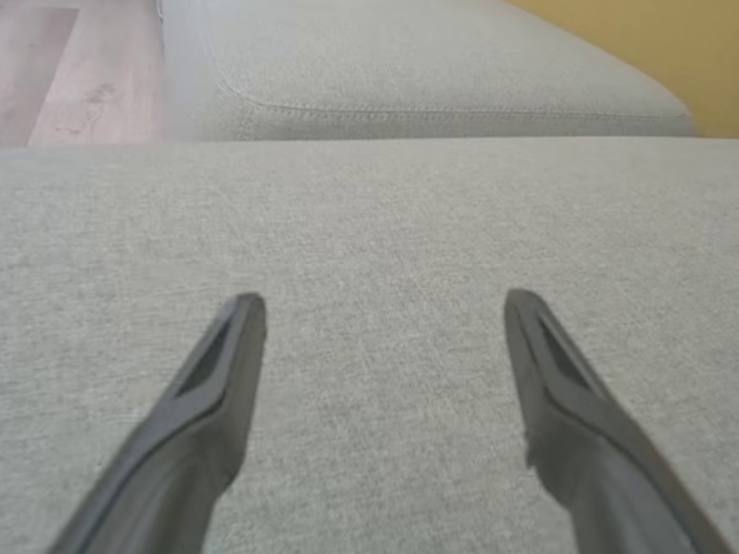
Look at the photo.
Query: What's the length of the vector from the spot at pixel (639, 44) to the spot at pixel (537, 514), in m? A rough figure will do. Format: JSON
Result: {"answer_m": 0.82}
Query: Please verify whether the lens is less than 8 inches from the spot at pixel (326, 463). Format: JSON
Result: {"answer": true}
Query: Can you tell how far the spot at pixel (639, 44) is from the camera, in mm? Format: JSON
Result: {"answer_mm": 802}
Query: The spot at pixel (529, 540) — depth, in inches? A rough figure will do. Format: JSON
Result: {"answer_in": 6}
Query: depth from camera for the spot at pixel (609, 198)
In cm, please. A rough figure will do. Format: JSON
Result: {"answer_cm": 31}
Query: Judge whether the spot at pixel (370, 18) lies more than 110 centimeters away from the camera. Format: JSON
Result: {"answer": false}
